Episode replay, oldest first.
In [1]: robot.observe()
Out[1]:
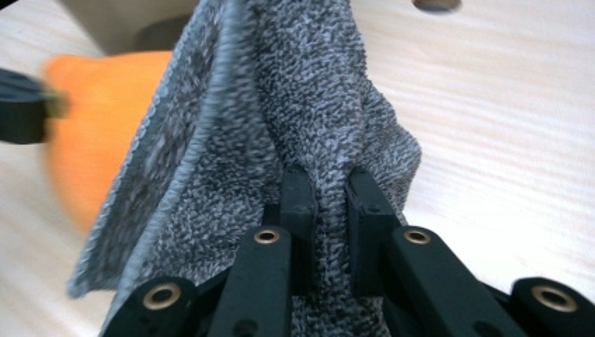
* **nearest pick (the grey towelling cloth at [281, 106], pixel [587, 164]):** the grey towelling cloth at [281, 106]
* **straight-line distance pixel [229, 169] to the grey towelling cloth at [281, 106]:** 0.03 m
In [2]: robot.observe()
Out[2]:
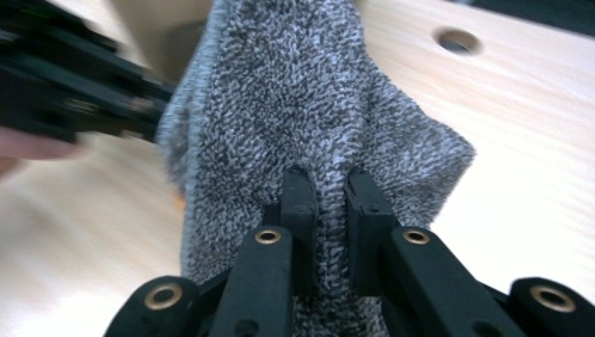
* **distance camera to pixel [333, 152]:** 0.10 m
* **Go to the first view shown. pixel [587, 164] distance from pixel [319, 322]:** 0.22 m
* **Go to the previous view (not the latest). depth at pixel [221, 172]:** 0.10 m
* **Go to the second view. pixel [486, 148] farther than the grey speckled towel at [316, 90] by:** 0.15 m
